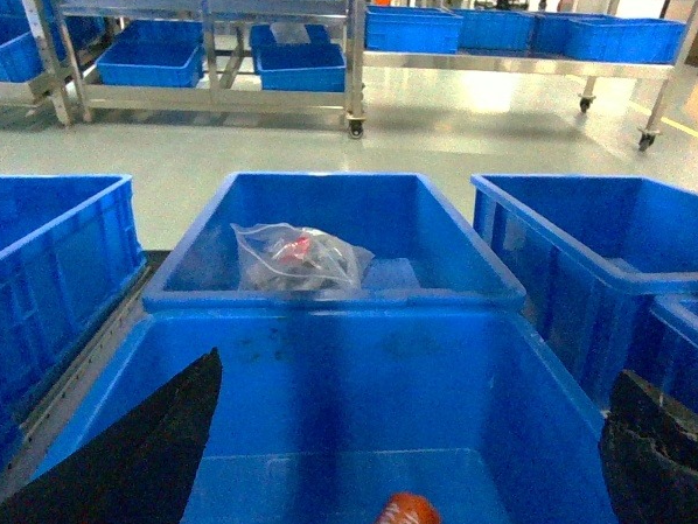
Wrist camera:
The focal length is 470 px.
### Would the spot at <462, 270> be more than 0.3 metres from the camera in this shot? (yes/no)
Yes

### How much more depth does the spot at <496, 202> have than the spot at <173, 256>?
Around 0.275 metres

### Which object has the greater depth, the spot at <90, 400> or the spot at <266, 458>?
The spot at <266, 458>

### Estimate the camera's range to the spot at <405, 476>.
Around 0.432 metres

